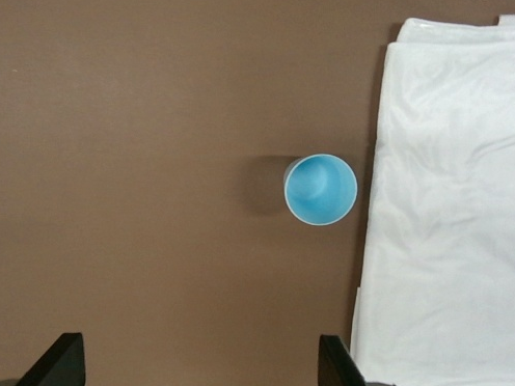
<question>move needed by the fingertips to reach the blue cup @ (319,181), gripper frame
Use cm. Reply in plain English.</question>
<answer>The move is 12.4 centimeters to the right, 6.7 centimeters up and 33.8 centimeters forward.</answer>
